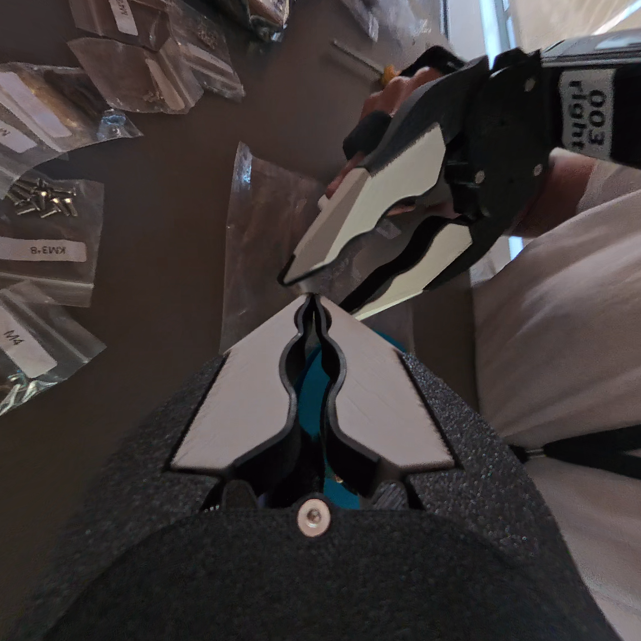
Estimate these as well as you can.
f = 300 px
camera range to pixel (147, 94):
17 centimeters
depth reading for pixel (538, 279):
30 centimeters
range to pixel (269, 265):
20 centimeters
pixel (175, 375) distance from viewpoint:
15 centimeters
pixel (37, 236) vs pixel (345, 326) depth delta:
2 centimeters
